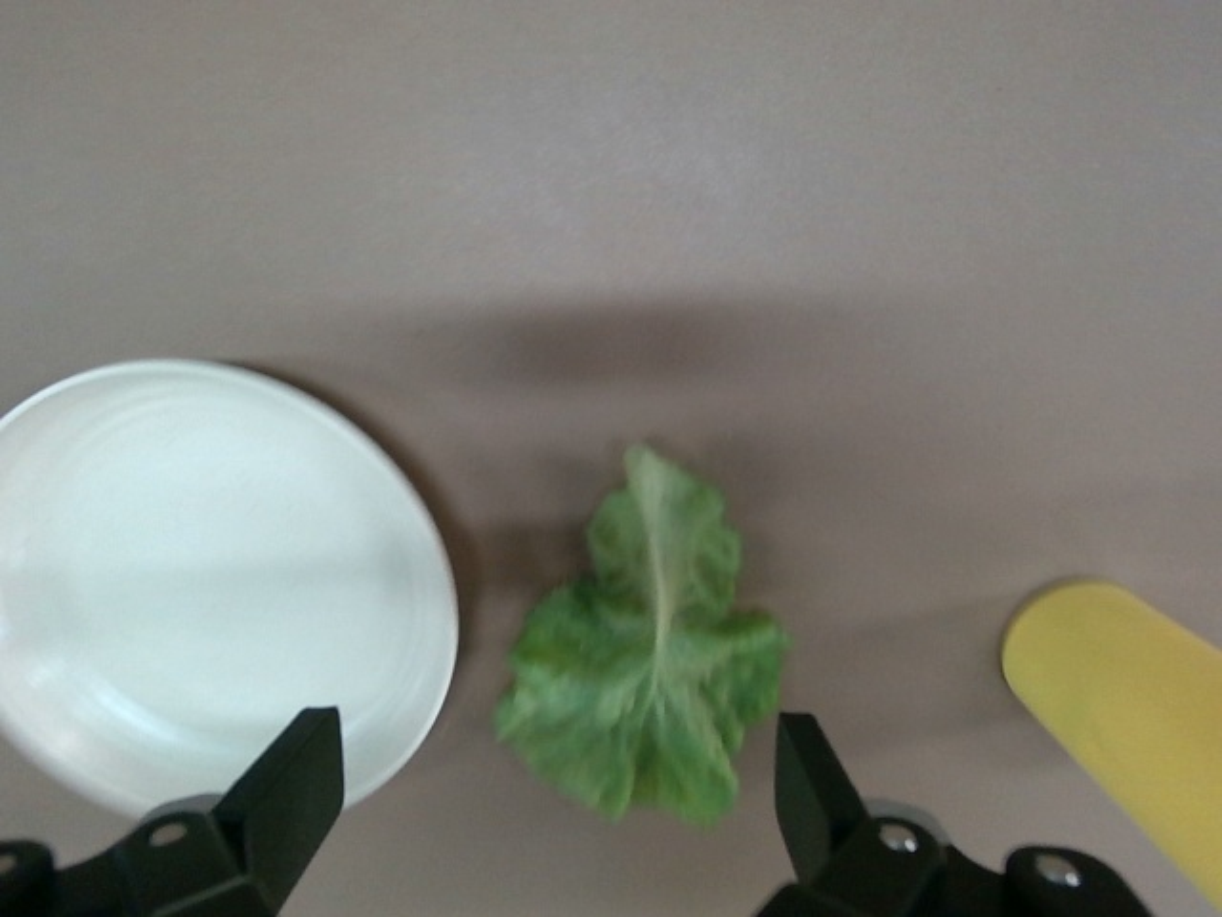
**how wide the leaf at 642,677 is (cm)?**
around 10.4 cm

